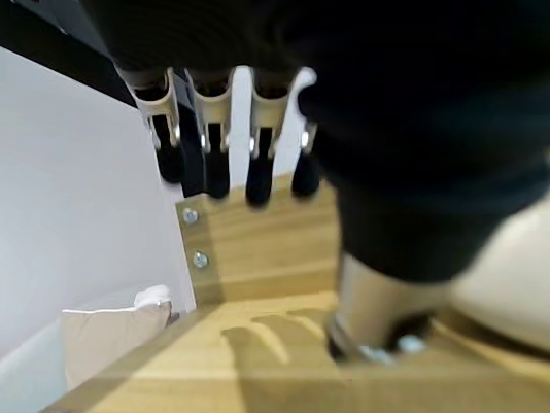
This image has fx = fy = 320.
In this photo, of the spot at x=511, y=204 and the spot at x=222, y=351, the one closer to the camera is the spot at x=511, y=204.
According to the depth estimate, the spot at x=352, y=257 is 0.070 m from the camera.
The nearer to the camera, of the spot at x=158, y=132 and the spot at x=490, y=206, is the spot at x=490, y=206.
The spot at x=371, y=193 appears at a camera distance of 0.058 m.
